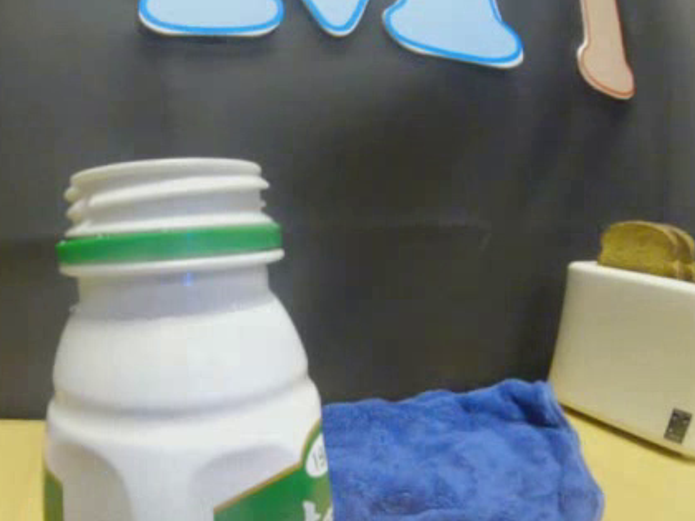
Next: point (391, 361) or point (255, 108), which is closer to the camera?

point (255, 108)

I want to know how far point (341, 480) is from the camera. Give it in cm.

30.8cm

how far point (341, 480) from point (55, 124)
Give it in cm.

37.3cm

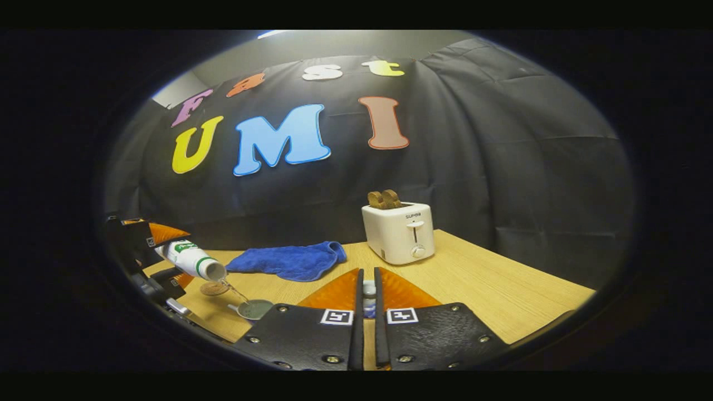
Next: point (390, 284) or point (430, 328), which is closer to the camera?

point (430, 328)

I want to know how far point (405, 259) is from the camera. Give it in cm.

38.2cm

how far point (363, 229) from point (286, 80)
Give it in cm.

84.0cm

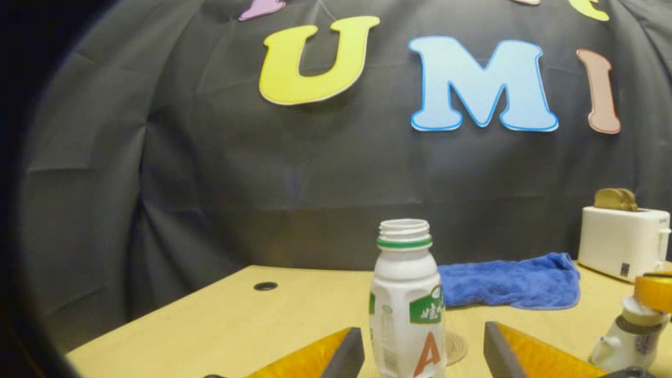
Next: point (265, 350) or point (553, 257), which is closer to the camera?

point (265, 350)

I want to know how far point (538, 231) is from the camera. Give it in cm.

52.5cm

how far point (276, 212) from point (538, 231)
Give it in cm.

69.0cm

